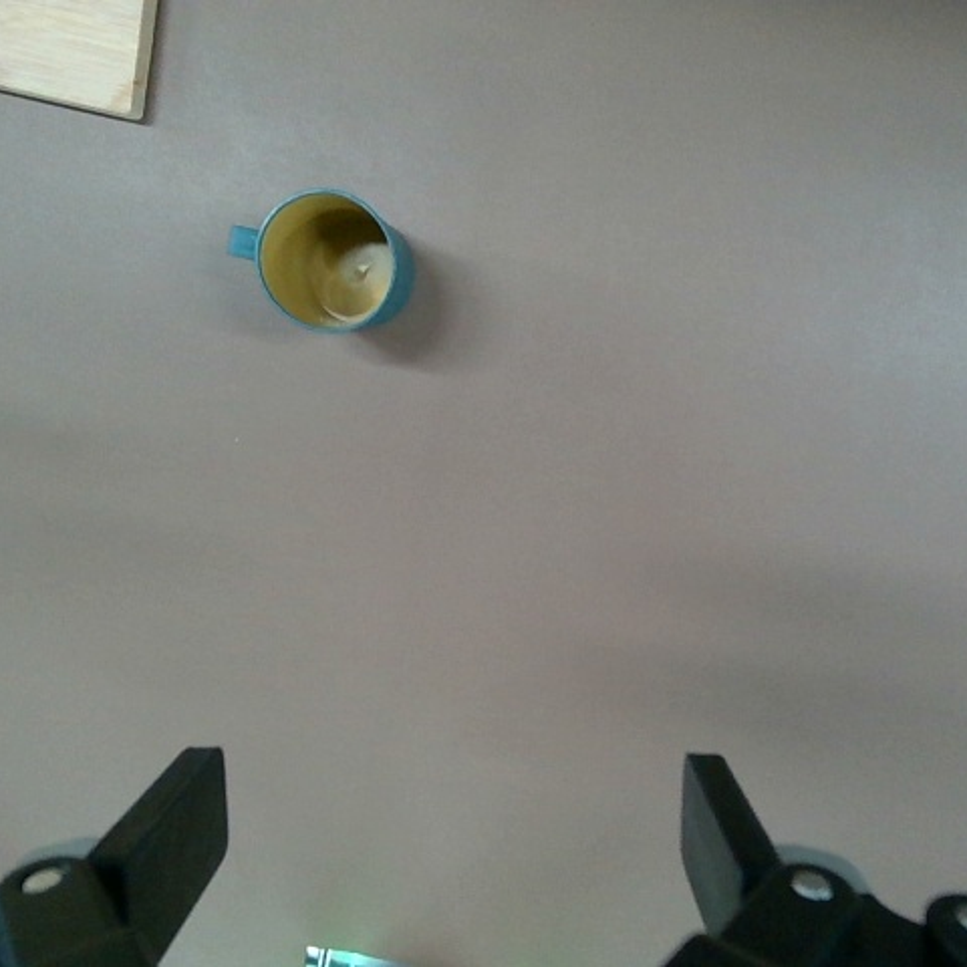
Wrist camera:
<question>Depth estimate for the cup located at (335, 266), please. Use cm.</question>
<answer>54.3 cm</answer>
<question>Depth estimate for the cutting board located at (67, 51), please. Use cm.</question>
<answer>50.7 cm</answer>
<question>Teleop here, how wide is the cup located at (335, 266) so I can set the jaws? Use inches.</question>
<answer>3.9 in</answer>
